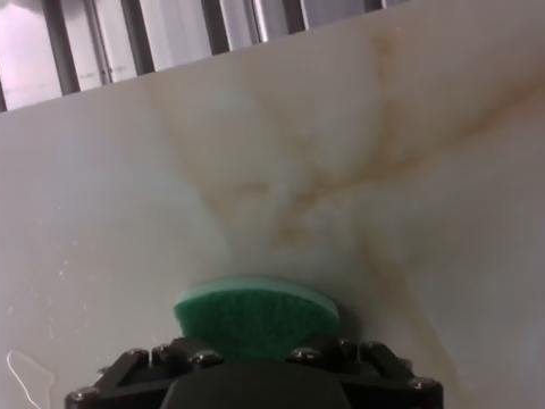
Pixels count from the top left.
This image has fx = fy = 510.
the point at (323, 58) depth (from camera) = 0.261 meters
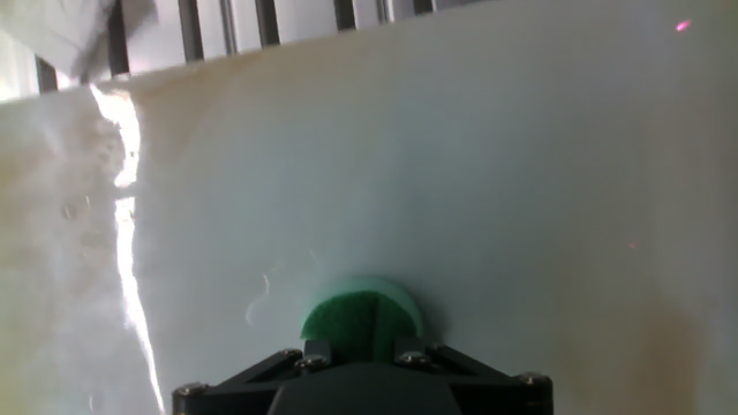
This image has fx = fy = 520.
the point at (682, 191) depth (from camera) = 0.262 meters
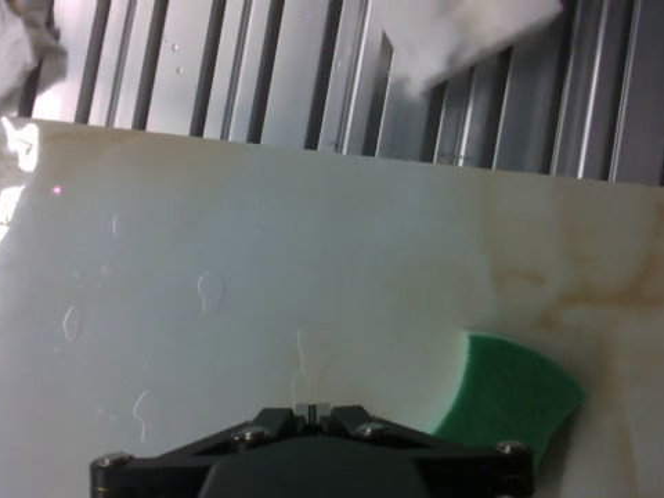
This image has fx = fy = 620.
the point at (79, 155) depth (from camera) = 0.426 meters
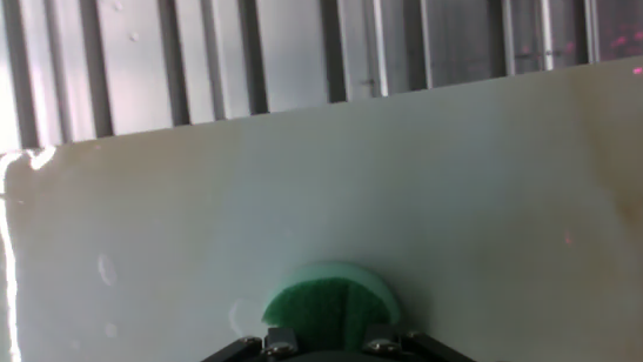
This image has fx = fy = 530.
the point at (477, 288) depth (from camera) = 0.261 meters
